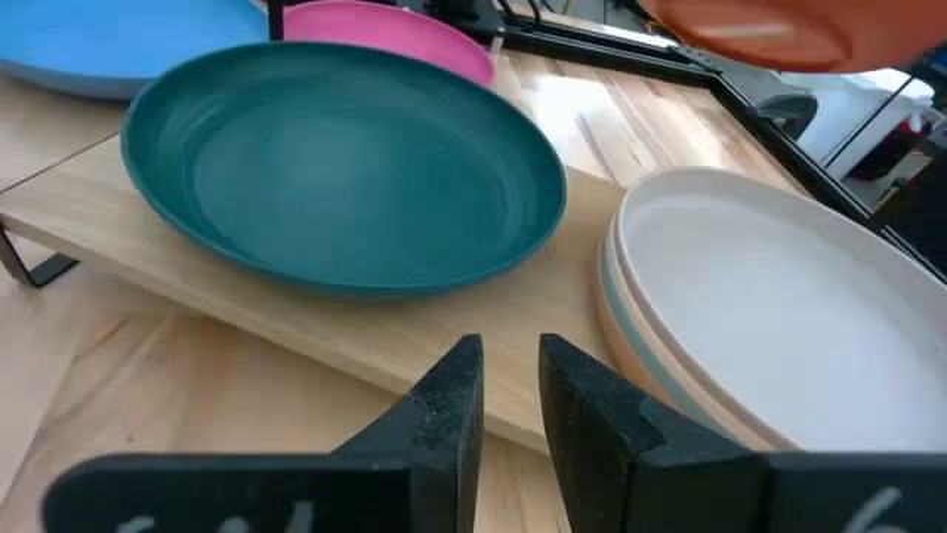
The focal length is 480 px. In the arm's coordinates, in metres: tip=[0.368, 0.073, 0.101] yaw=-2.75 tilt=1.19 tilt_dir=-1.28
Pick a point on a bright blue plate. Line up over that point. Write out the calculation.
Bright blue plate: pixel (86, 46)
Spot straight below the gripper: (432, 523)
Error right in the image ≈ -0.270 m
Error up in the image ≈ 0.288 m
Image right, in the arm's axes = (cos(yaw), sin(yaw)) = (cos(-2.75), sin(-2.75)) = (-0.924, -0.382)
Image up, in the arm's axes = (-sin(yaw), cos(yaw)) = (0.382, -0.924)
Move = error right × image right + error up × image up = -0.270 × (-0.924, -0.382) + 0.288 × (0.382, -0.924) = (0.359, -0.163) m
Target = tip + move = (0.368, 0.073) + (0.359, -0.163) = (0.727, -0.090) m
Length of the move = √(0.359² + (-0.163)²) = 0.394 m
Lined up before moving (within 0.02 m)? 0.394 ≥ 0.02, so no
